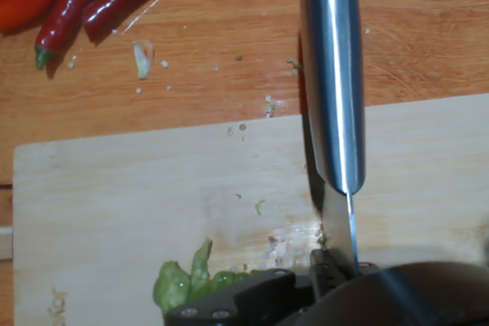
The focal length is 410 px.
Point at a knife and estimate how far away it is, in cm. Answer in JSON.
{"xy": [330, 16], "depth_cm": 15.5}
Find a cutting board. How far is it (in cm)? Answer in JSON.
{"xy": [124, 197], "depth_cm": 23.6}
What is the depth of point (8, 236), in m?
0.238
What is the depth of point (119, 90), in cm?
26.5
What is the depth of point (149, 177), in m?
0.237
